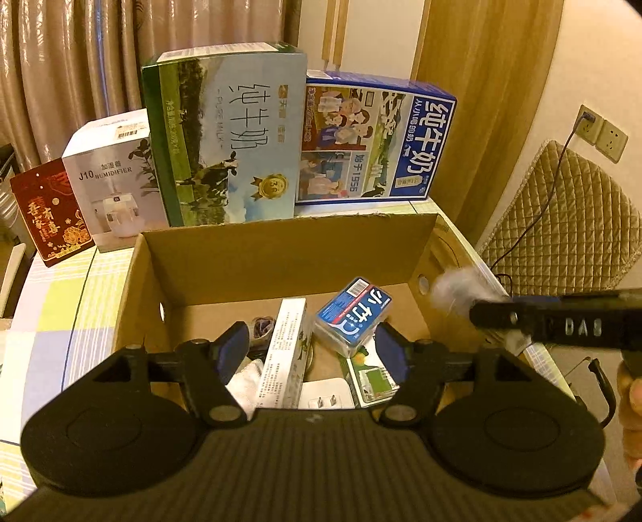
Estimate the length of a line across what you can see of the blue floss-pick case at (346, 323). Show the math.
Real size ~ 8.5 cm
Edges: (326, 344), (381, 289)
Size in pixels = sqrt((381 - 326)**2 + (344 - 289)**2) = 78 px
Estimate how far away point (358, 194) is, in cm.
53.1
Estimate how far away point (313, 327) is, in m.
0.304
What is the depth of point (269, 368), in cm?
25.0
